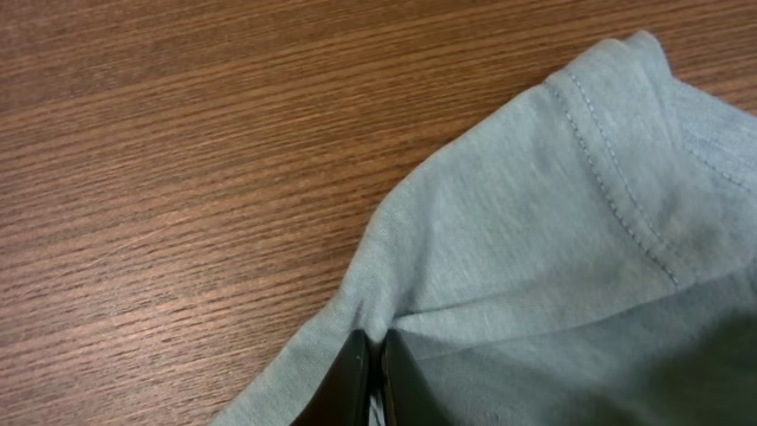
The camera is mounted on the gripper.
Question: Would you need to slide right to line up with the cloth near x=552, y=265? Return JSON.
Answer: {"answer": true}

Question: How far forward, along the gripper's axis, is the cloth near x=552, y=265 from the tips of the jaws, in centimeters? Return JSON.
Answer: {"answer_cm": 1.8}

